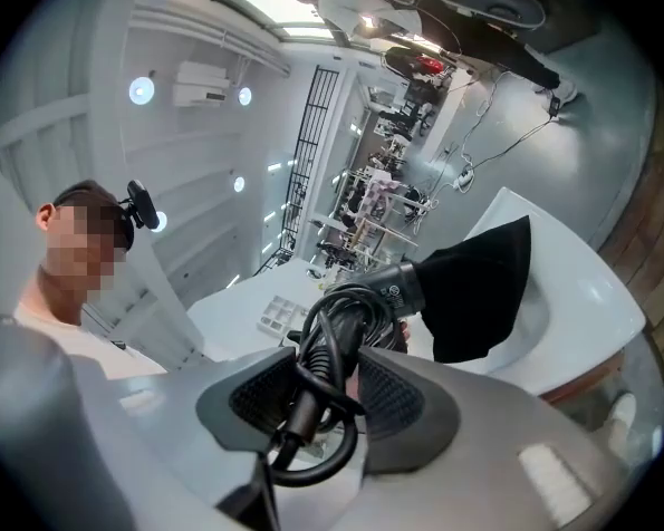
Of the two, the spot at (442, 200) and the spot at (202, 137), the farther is the spot at (202, 137).
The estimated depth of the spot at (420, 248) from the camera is 1.71 metres.
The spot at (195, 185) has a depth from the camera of 4.12 metres.
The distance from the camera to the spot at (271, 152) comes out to 5.86 metres.
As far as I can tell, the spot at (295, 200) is 6.83 metres from the camera.
